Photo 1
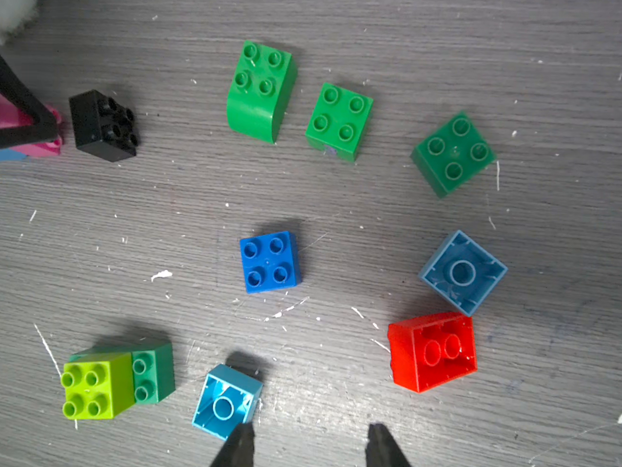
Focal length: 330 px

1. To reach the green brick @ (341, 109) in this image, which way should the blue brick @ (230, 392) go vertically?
up
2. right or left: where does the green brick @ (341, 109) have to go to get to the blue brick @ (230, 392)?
left
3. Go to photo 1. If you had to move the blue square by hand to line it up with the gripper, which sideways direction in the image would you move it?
left
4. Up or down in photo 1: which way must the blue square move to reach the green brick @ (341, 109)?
up
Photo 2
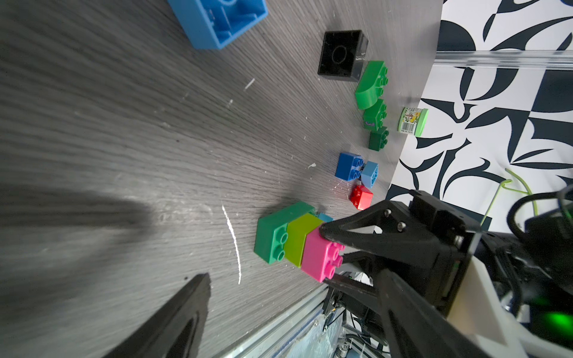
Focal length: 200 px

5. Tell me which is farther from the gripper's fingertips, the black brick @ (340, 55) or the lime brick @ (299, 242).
the black brick
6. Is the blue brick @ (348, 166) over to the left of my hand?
no
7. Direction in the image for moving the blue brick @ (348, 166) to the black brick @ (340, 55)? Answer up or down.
up
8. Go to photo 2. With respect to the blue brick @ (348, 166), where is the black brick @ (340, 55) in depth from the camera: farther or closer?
closer
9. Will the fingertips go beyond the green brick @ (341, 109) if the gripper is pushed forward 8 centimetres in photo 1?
no
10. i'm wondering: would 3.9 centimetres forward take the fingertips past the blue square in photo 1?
no
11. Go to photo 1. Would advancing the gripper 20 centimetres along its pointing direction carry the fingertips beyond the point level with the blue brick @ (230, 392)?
yes
